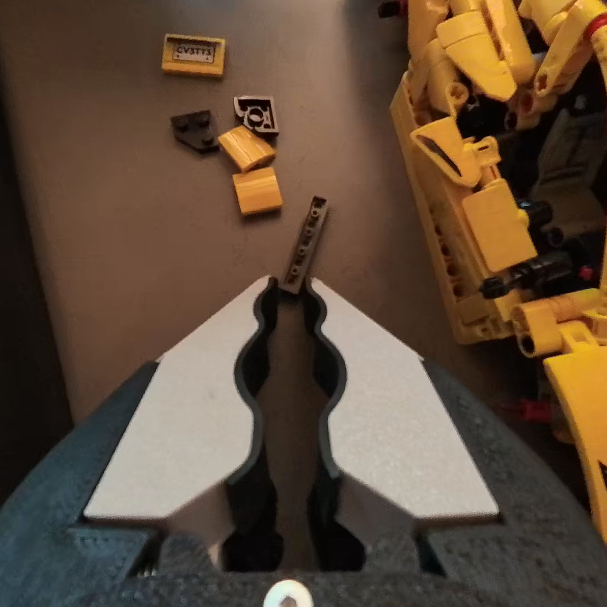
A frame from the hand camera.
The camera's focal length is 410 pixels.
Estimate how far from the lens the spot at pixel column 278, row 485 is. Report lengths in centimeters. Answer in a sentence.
Relative to the camera, the spot at pixel column 278, row 485 sits at a depth of 13.9 cm.
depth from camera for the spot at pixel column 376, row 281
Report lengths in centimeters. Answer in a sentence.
Along the camera's viewing axis, the spot at pixel column 376, row 281 is 15.9 cm out.
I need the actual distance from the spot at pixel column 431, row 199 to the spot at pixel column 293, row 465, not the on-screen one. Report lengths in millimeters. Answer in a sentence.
The Euclidean distance from the spot at pixel column 431, row 199 to the spot at pixel column 293, row 465 measures 105 mm.
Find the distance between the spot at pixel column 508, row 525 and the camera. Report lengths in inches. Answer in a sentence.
Along the camera's viewing axis, the spot at pixel column 508, row 525 is 2.4 in out.
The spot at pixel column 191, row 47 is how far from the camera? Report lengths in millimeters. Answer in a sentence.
The z-distance from the camera to the spot at pixel column 191, row 47 is 170 mm.
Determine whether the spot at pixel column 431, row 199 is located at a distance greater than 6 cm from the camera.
yes
